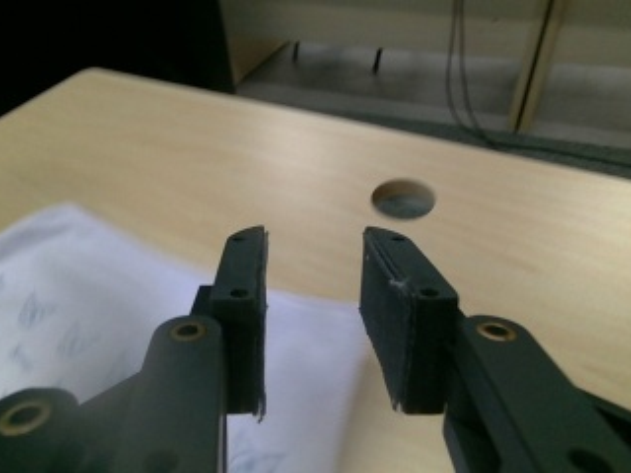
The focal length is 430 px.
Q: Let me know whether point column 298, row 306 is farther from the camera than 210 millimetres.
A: yes
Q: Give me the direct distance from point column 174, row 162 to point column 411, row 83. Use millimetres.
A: roughly 1551 millimetres
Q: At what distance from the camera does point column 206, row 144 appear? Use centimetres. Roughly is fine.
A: Around 43 centimetres.
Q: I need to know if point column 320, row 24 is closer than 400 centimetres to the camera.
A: yes
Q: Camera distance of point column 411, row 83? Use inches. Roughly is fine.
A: Looks like 70 inches.
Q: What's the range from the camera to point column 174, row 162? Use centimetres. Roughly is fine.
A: The camera is 42 centimetres from point column 174, row 162.
